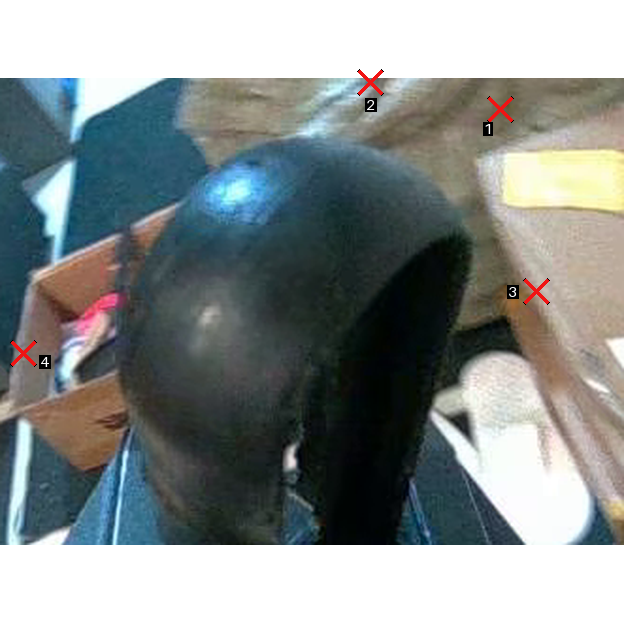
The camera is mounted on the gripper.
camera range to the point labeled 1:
82 cm.
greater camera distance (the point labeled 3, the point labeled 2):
The point labeled 2.
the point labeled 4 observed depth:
115 cm.
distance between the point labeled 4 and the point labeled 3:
79 cm.
